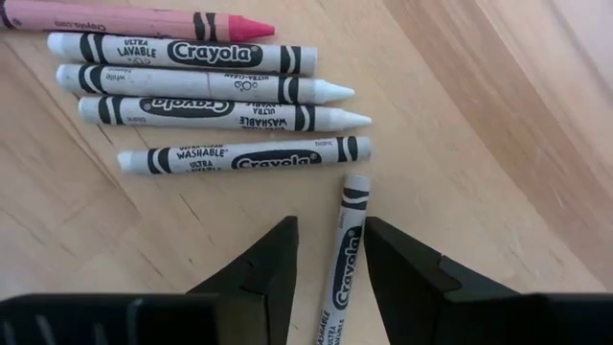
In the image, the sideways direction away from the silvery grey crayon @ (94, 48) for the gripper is right.
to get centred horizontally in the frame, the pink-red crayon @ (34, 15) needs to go right.
